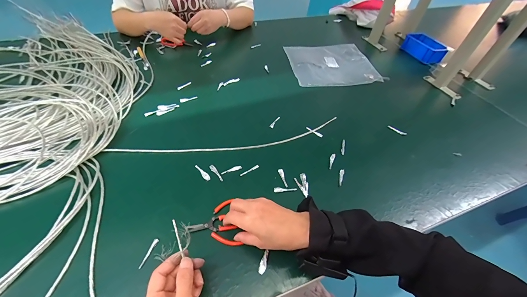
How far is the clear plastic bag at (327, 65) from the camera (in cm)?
79.9
